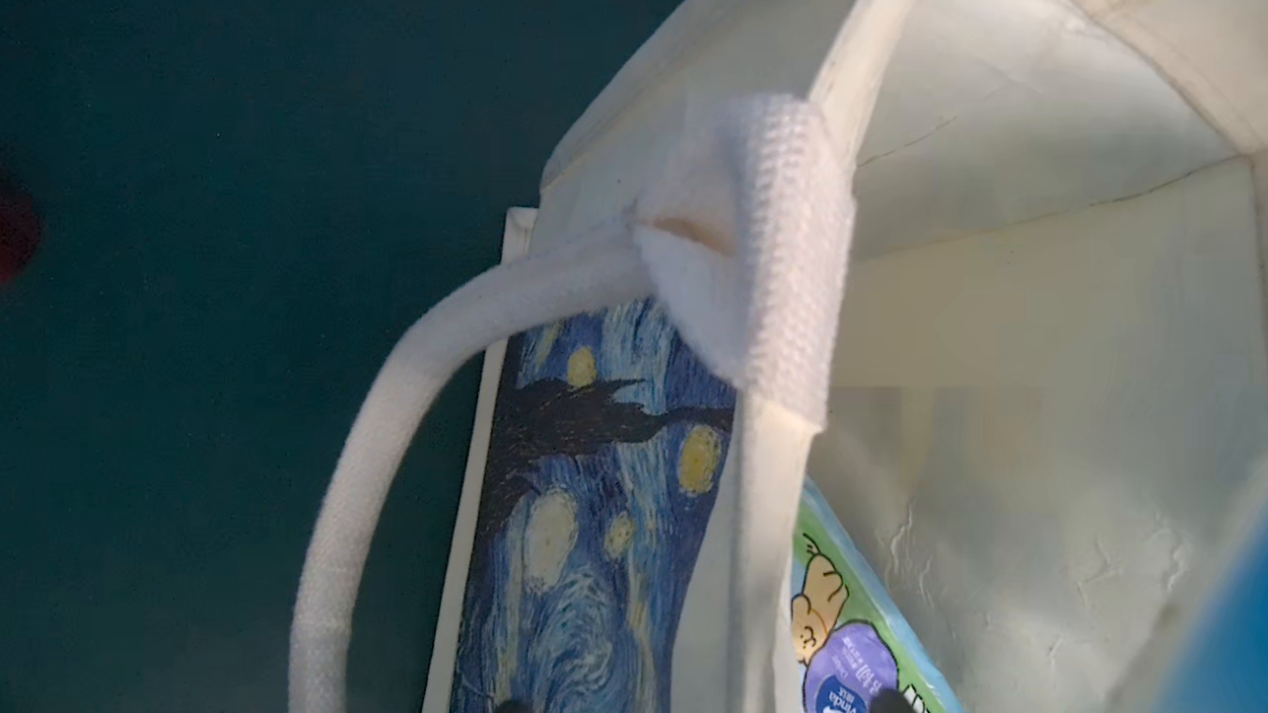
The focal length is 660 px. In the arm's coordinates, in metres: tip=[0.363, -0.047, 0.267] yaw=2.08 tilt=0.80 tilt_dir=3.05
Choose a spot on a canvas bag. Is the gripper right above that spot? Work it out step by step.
Canvas bag: pixel (1003, 38)
Going straight down, the gripper lands at: (701, 698)
Error right in the image ≈ 0.073 m
Error up in the image ≈ 0.115 m
Image right, in the arm's axes = (cos(yaw), sin(yaw)) = (cos(2.08), sin(2.08)) = (-0.487, 0.873)
Image up, in the arm's axes = (-sin(yaw), cos(yaw)) = (-0.873, -0.487)
Move = error right · image right + error up · image up = 0.073 · (-0.487, 0.873) + 0.115 · (-0.873, -0.487) = (-0.136, 0.008) m
New position = tip + move = (0.363, -0.047) + (-0.136, 0.008) = (0.227, -0.039) m
Distance to move = √((-0.136)² + 0.008²) = 0.136 m
Lined up (within 0.02 m)? 0.136 ≥ 0.02, so no
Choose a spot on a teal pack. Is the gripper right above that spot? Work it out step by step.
Teal pack: pixel (859, 650)
Going straight down, the gripper lands at: (701, 698)
Error right in the image ≈ 0.115 m
Error up in the image ≈ -0.032 m, ignoring height (the point only appears above the landing spot because of the viewpoint)
Image right, in the arm's axes = (cos(yaw), sin(yaw)) = (cos(2.08), sin(2.08)) = (-0.487, 0.873)
Image up, in the arm's axes = (-sin(yaw), cos(yaw)) = (-0.873, -0.487)
Move = error right · image right + error up · image up = 0.115 · (-0.487, 0.873) + (-0.032) · (-0.873, -0.487) = (-0.028, 0.116) m
New position = tip + move = (0.363, -0.047) + (-0.028, 0.116) = (0.335, 0.069) m
Distance to move = √((-0.028)² + 0.116²) = 0.119 m
Lined up (within 0.02 m)? 0.119 ≥ 0.02, so no
